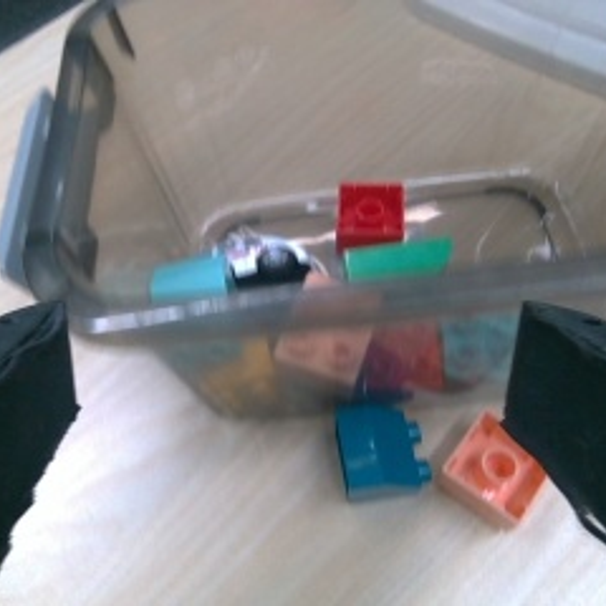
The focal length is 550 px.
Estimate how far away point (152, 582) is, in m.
0.225
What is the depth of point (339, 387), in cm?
20.4
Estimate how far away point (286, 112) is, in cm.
33.7
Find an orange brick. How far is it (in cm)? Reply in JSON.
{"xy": [491, 465], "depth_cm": 21.2}
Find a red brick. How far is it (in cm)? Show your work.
Pixel: (369, 213)
Opposite edges: (337, 218), (402, 218)
Size in the image = 402 − 337 = 65 px
Actual size ≈ 3.2 cm
Distance = focal length × actual size / size in the image = 550 × 3.2 / 65 = 27.1 cm
